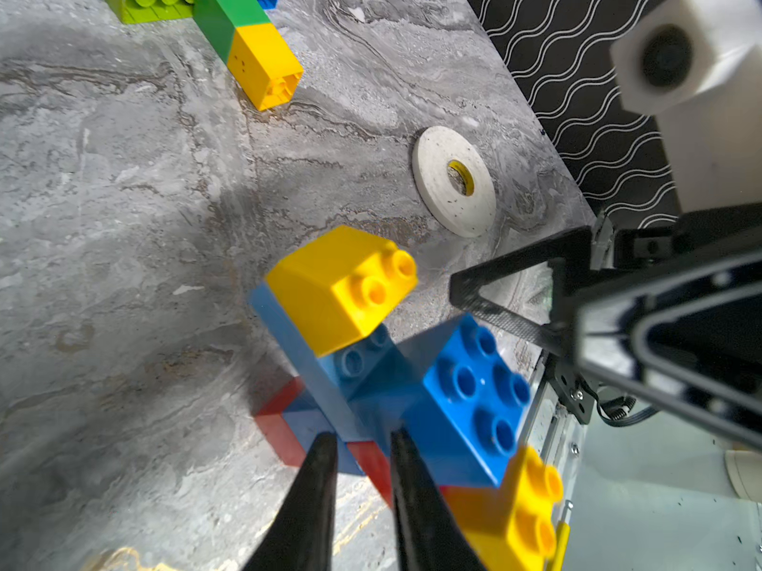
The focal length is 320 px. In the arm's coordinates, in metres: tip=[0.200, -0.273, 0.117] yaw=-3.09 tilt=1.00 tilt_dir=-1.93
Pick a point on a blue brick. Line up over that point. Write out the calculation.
Blue brick: at (446, 389)
Going straight down, the gripper lands at: (279, 438)
Gap right in the image ≈ 0.009 m
Gap up in the image ≈ 0.016 m
Image right, in the arm's axes = (cos(yaw), sin(yaw)) = (cos(-3.09), sin(-3.09)) = (-0.999, -0.052)
Image up, in the arm's axes = (-sin(yaw), cos(yaw)) = (0.052, -0.999)
Move = gap right * image right + gap up * image up = 0.009 * (-0.999, -0.052) + 0.016 * (0.052, -0.999) = (-0.008, -0.016) m
Target = tip + move = (0.200, -0.273) + (-0.008, -0.016) = (0.192, -0.289) m
Length of the move = sqrt((-0.008)^2 + (-0.016)^2) = 0.018 m
Lined up before the move (within 0.02 m)? 0.018 < 0.02, so yes
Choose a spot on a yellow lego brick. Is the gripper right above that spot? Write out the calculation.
Yellow lego brick: at (341, 282)
Going straight down, the gripper lands at: (279, 438)
Gap right in the image ≈ -0.019 m (as if seen from straight overhead; perspective puts the point's pixel right of the landing spot)
Gap up in the image ≈ 0.041 m
Image right, in the arm's axes = (cos(yaw), sin(yaw)) = (cos(-3.09), sin(-3.09)) = (-0.999, -0.052)
Image up, in the arm's axes = (-sin(yaw), cos(yaw)) = (0.052, -0.999)
Move = gap right * image right + gap up * image up = -0.019 * (-0.999, -0.052) + 0.041 * (0.052, -0.999) = (0.021, -0.040) m
Target = tip + move = (0.200, -0.273) + (0.021, -0.040) = (0.221, -0.313) m
Length of the move = sqrt(0.021^2 + (-0.040)^2) = 0.045 m
Lined up (within 0.02 m)? 0.045 >= 0.02, so no
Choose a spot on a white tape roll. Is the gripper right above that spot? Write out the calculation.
White tape roll: at (465, 211)
Going straight down, the gripper lands at: (279, 438)
Gap right in the image ≈ 0.178 m
Gap up in the image ≈ 0.193 m
Image right, in the arm's axes = (cos(yaw), sin(yaw)) = (cos(-3.09), sin(-3.09)) = (-0.999, -0.052)
Image up, in the arm's axes = (-sin(yaw), cos(yaw)) = (0.052, -0.999)
Move = gap right * image right + gap up * image up = 0.178 * (-0.999, -0.052) + 0.193 * (0.052, -0.999) = (-0.168, -0.202) m
Target = tip + move = (0.200, -0.273) + (-0.168, -0.202) = (0.032, -0.475) m
Length of the move = sqrt((-0.168)^2 + (-0.202)^2) = 0.263 m
Lined up (within 0.02 m)? 0.263 >= 0.02, so no
